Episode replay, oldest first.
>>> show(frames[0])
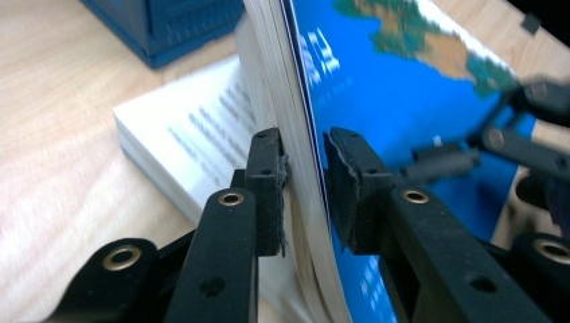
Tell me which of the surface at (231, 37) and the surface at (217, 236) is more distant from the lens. The surface at (231, 37)
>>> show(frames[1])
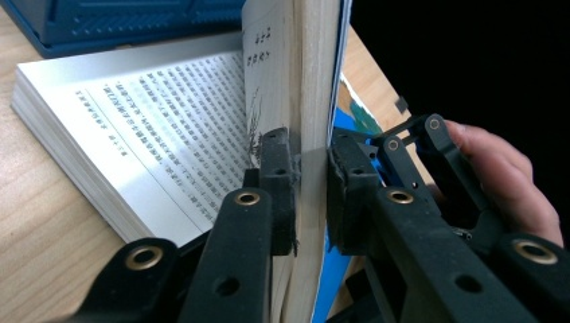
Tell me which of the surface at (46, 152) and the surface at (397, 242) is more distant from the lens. The surface at (46, 152)
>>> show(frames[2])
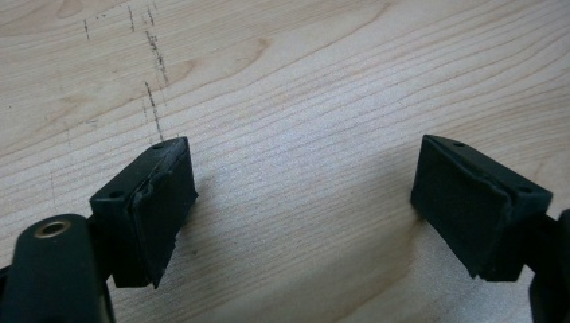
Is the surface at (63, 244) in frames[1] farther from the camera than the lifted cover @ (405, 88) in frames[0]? No
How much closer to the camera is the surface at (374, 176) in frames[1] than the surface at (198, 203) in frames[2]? 23 mm
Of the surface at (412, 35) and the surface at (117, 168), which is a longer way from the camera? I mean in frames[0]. The surface at (412, 35)
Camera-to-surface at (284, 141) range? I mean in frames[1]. 100 mm
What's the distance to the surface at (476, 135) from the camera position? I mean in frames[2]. 116 mm
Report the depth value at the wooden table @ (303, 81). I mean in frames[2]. 125 mm
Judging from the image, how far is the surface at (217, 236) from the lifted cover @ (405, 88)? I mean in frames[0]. 159 mm
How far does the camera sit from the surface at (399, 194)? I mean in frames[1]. 76 mm
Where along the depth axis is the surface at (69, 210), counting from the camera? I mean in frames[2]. 100 mm
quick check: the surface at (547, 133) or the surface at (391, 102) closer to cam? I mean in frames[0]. The surface at (391, 102)
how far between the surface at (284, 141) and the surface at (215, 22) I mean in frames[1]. 169 mm
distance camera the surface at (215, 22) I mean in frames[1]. 224 mm
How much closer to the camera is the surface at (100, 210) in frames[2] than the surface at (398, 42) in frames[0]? 134 mm
